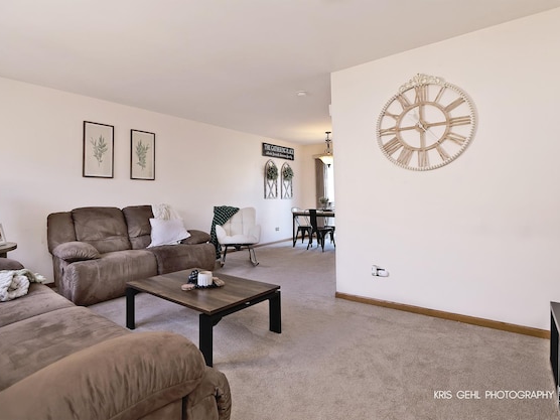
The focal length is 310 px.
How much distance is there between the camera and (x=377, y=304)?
3038mm

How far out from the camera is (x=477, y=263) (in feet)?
8.47

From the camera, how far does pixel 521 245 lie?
2420 millimetres

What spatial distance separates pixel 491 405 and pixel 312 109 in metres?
4.01

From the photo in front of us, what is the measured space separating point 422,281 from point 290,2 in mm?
2481

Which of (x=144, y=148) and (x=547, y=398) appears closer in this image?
(x=547, y=398)

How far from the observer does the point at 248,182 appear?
21.0ft

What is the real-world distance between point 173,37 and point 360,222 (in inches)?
92.5

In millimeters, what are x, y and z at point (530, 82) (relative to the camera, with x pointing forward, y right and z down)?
(2360, 1857, -951)

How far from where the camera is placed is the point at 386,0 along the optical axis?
2.13 m

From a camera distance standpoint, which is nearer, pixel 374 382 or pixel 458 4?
pixel 374 382

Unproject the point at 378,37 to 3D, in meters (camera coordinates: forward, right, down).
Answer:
(2.60, 0.81, -1.42)

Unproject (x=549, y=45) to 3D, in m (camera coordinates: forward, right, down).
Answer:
(2.29, 1.94, -1.19)

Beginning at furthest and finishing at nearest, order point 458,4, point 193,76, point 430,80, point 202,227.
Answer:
point 202,227, point 193,76, point 430,80, point 458,4

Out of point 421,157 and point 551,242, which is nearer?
point 551,242

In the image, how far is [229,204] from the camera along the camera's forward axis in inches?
234

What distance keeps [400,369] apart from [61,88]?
14.5 feet

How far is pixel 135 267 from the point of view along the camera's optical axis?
3.39 metres

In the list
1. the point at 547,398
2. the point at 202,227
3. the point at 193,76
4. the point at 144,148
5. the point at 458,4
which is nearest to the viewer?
the point at 547,398

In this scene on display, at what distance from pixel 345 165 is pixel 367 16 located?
1336 millimetres

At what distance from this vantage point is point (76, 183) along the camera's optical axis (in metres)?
3.89

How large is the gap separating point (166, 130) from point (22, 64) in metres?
2.01

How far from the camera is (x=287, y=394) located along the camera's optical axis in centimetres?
167
